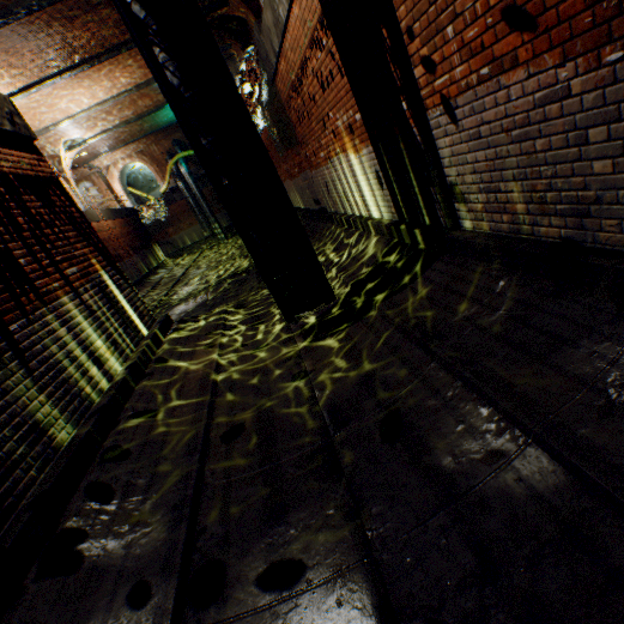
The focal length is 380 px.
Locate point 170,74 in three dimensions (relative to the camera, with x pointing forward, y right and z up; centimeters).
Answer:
(466, -160, 270)

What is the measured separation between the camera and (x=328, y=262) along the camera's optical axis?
27.3ft

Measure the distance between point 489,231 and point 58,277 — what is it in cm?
543

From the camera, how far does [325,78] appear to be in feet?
21.3

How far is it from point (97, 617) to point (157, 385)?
3.26 m

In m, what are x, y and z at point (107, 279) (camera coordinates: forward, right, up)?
(6.78, -3.44, 0.53)

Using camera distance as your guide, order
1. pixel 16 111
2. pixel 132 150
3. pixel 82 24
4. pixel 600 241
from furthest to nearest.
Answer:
pixel 132 150 > pixel 82 24 > pixel 16 111 > pixel 600 241

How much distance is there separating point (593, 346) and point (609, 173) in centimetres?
108

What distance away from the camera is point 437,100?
371cm

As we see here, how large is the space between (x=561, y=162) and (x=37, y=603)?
4505mm

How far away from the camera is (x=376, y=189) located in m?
6.62

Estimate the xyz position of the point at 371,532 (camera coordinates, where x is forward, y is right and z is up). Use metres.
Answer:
(2.40, 0.39, -1.44)

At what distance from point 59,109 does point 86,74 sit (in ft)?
10.2

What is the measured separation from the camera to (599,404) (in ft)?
6.77

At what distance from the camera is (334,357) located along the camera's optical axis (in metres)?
4.81

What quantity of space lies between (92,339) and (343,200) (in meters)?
6.20

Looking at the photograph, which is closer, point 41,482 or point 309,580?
point 309,580

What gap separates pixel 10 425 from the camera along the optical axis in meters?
3.45

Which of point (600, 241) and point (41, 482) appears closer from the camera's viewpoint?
point (600, 241)

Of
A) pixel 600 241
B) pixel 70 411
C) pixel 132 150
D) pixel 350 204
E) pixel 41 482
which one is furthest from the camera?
pixel 132 150

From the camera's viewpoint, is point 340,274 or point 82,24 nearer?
point 340,274

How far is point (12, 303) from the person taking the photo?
14.1ft

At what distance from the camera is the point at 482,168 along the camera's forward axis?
11.5 ft
